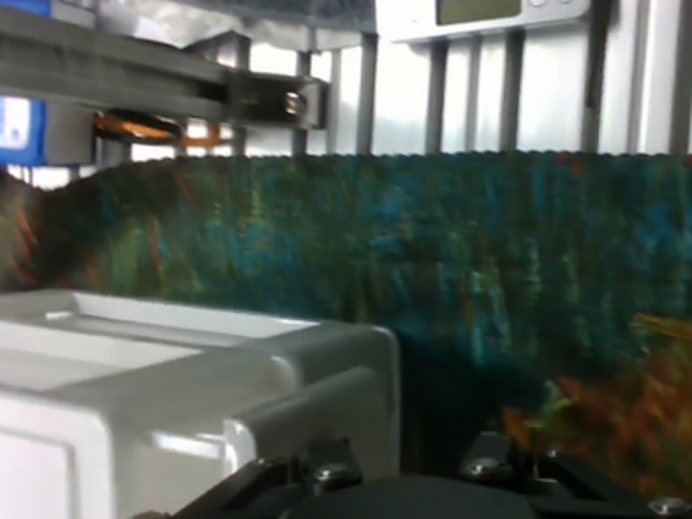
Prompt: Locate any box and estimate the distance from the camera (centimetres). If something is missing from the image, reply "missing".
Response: (118,414), 25.1cm

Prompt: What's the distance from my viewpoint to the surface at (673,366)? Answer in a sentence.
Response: As far as I can tell, the surface at (673,366) is 35.0cm from the camera.

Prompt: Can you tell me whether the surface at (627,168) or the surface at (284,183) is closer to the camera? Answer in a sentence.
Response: From the camera's viewpoint, the closer of the surface at (627,168) and the surface at (284,183) is the surface at (627,168).

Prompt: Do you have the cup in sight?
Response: no

